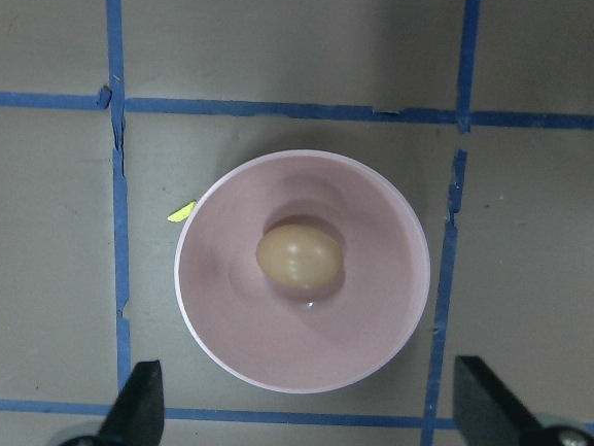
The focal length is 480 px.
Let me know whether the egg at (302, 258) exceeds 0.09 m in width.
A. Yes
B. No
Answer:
B
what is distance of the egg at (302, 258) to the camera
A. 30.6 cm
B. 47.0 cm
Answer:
A
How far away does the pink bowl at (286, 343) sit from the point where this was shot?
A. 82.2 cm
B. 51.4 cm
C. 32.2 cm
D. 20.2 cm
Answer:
C
